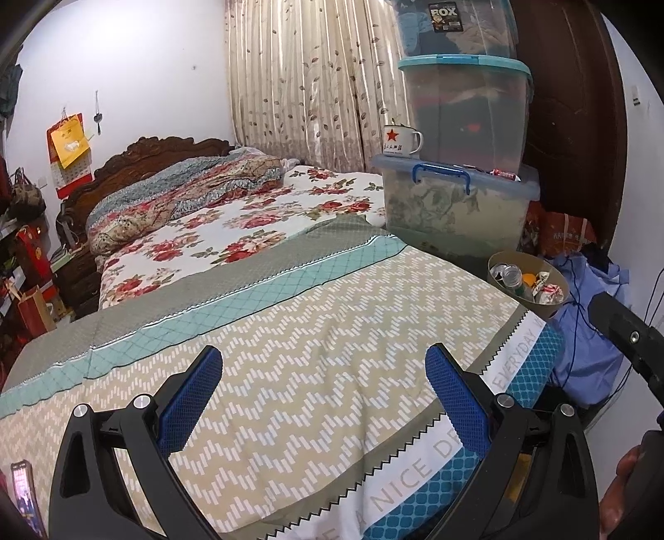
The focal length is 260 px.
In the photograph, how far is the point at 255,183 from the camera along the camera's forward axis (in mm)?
1474

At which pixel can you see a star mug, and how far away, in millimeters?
[400,138], 585 millimeters

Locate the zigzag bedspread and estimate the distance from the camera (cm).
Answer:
(290, 353), 31.7 cm

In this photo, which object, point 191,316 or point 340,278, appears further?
point 340,278

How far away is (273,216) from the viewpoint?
1046mm

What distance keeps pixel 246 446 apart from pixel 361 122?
1.545 metres

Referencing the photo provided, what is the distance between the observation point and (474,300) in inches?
14.81

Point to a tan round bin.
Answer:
(554, 307)

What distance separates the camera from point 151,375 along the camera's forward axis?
0.277m

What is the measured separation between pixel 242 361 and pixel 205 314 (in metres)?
0.140

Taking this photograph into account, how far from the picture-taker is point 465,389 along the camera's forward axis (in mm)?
73

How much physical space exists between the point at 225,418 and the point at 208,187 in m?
1.522

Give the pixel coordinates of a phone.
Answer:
[27,499]

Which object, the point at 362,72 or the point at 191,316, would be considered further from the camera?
the point at 362,72

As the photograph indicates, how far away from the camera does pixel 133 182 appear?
1.585 meters

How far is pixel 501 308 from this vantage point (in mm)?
349

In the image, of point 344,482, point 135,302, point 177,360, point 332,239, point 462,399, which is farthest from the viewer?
point 332,239

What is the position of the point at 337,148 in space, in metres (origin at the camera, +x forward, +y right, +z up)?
(1.506, 0.078, 0.848)

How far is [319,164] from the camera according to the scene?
1.697 meters

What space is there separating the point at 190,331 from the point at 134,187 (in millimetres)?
1902

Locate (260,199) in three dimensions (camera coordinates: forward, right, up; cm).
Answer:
(135.2, -36.4, 45.0)
